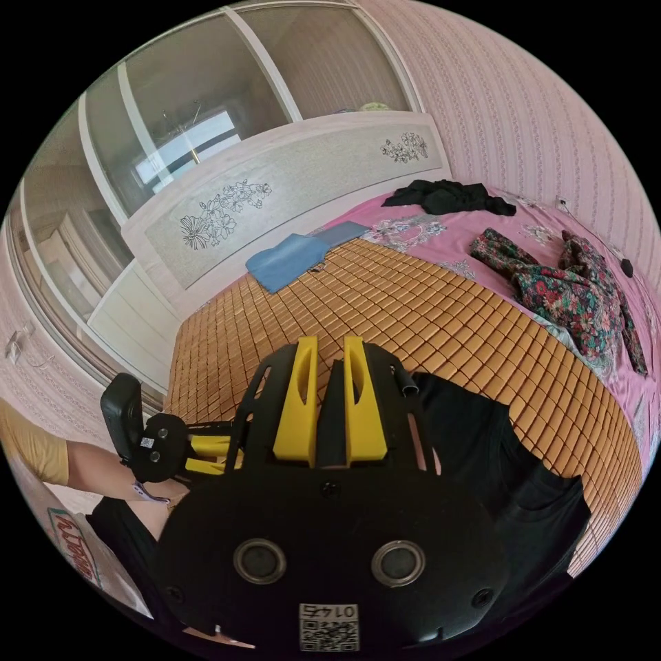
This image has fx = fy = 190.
What's the camera depth reading for the spot at (183, 277)?
=> about 0.691 metres
Estimate the true distance between the spot at (432, 225) and the spot at (336, 341).
=> about 0.587 metres
Estimate the camera's range to the spot at (432, 225).
=> about 0.581 metres
distance from camera to the spot at (336, 341)?
=> about 0.377 metres
What distance is the spot at (393, 199) from the camera at?
=> about 0.805 metres
Compared with the spot at (222, 409), is the spot at (339, 222) farther from the camera?
=> yes
How far away from the viewer does the spot at (491, 345) sit?
=> about 0.259 metres
